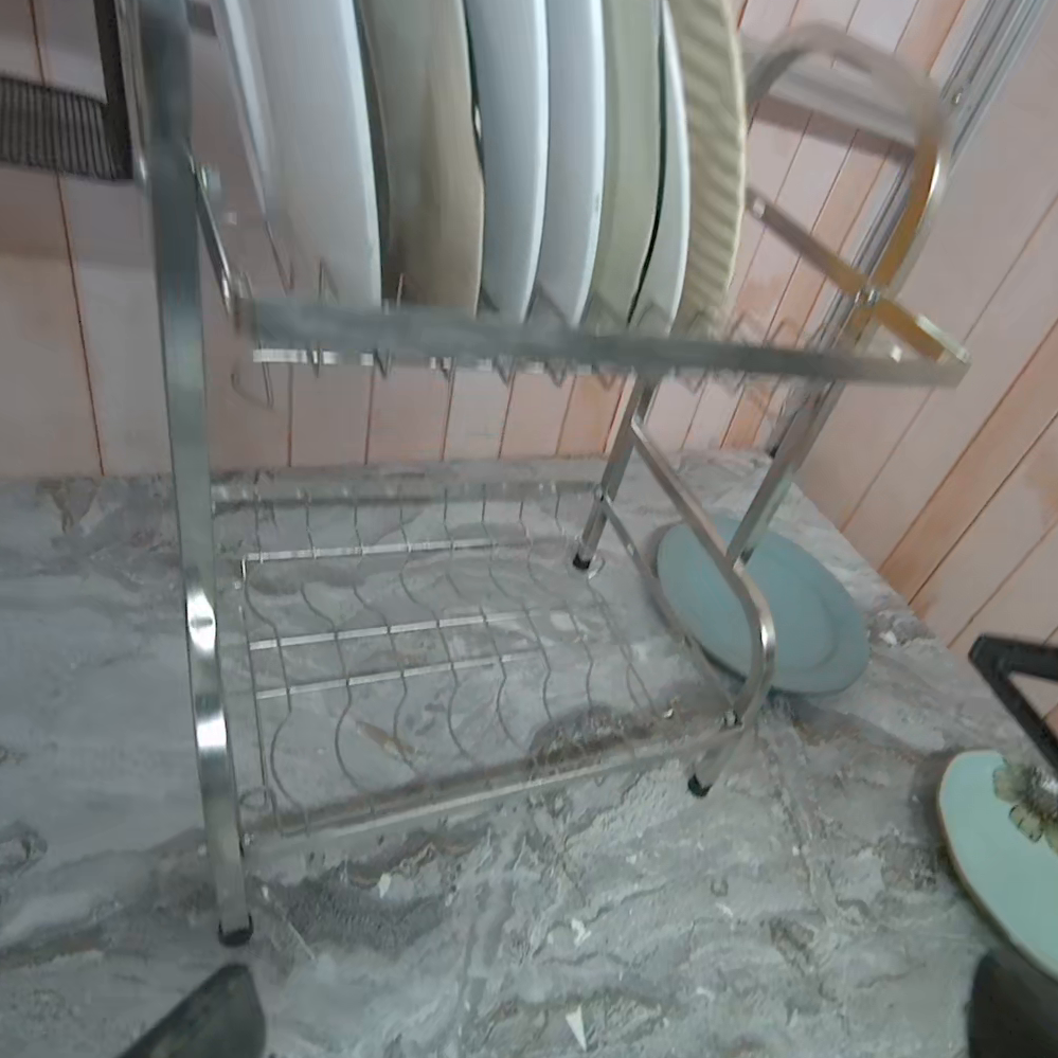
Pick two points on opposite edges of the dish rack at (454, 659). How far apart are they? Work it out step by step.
Real span: about 32.7 cm
Opposite edges: (170, 439), (965, 360)
Span in pixels = sqrt((965 - 170)^2 + (439 - 360)^2) = 799 px
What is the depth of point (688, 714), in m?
0.581
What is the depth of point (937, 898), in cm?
53.5
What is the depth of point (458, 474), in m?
0.699
